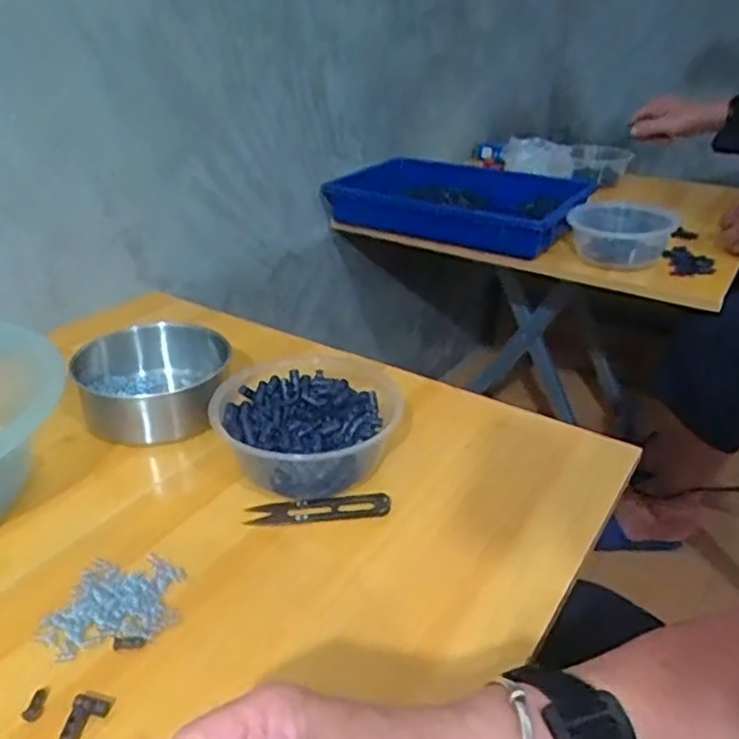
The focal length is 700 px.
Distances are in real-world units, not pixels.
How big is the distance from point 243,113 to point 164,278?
219mm

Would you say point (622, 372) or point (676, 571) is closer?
point (676, 571)

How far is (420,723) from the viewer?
0.256 meters

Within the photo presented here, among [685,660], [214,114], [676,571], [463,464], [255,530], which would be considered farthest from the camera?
[676,571]

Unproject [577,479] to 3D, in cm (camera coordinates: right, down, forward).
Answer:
(15.6, 8.2, 52.3)

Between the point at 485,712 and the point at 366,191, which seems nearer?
the point at 485,712

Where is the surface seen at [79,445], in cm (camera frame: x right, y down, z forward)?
(-23.0, 6.0, 55.3)

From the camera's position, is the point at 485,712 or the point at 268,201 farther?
the point at 268,201

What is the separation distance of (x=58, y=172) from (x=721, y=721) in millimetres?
672

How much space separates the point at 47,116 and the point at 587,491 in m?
0.573

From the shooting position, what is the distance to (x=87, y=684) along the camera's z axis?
370 mm

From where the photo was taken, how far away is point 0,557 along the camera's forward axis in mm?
453

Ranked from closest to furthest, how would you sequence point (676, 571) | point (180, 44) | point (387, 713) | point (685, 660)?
point (387, 713)
point (685, 660)
point (180, 44)
point (676, 571)

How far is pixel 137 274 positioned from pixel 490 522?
0.486 meters

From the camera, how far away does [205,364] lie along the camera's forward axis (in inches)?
24.44

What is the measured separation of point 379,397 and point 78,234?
37.6cm

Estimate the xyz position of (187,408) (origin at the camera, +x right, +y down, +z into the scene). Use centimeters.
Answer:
(-15.0, 3.2, 57.6)

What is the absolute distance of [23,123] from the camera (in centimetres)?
62.5

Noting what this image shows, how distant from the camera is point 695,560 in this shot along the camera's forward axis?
40.45 inches

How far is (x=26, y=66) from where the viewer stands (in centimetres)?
60.8

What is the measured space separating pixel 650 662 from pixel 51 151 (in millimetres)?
643

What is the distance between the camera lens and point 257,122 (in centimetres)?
84.5

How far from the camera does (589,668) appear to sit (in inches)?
12.34
